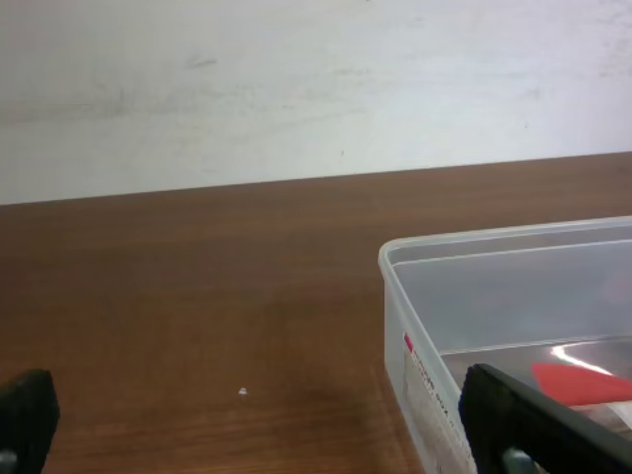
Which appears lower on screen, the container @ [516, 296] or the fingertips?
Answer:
The fingertips
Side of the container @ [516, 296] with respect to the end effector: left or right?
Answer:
right
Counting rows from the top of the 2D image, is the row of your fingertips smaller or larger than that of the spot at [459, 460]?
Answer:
Smaller
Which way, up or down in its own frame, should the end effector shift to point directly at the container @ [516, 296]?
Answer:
Down
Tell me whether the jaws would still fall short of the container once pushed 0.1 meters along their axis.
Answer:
Yes
